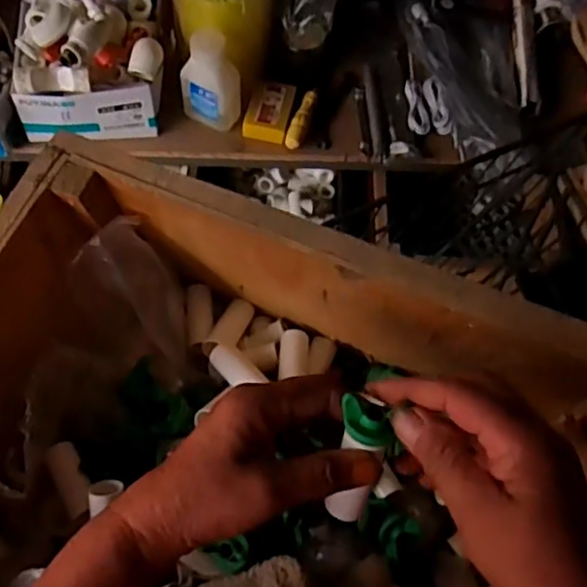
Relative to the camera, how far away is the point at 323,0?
38.22 inches

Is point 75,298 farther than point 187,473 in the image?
Yes

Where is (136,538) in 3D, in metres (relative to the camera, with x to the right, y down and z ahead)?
(-0.072, 0.112, 0.291)

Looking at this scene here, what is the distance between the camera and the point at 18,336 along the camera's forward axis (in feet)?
1.368

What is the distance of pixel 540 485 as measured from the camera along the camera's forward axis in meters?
0.275

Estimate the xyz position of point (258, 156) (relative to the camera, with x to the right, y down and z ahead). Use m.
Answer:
(-0.056, -0.215, 1.008)

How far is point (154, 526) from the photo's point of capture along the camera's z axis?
0.953ft

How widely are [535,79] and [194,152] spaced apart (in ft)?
1.935

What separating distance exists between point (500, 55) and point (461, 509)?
1015 mm

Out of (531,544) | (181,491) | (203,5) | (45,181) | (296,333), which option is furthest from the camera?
(203,5)

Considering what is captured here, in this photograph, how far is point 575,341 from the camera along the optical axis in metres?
0.351

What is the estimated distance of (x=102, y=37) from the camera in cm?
90.0

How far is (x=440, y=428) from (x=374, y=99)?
2.772ft

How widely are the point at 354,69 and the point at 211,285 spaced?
67.4 cm

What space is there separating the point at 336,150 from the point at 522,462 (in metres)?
0.796

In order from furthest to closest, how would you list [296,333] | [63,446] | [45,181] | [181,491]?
[296,333], [63,446], [45,181], [181,491]

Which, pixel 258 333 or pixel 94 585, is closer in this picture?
pixel 94 585

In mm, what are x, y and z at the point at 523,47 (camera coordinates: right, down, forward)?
(398, -427, 1133)

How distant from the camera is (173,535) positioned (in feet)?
0.958

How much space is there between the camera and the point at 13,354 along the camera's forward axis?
0.415m

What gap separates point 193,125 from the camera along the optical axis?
0.999 meters

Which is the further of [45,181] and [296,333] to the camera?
[296,333]

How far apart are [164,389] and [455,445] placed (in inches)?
9.71
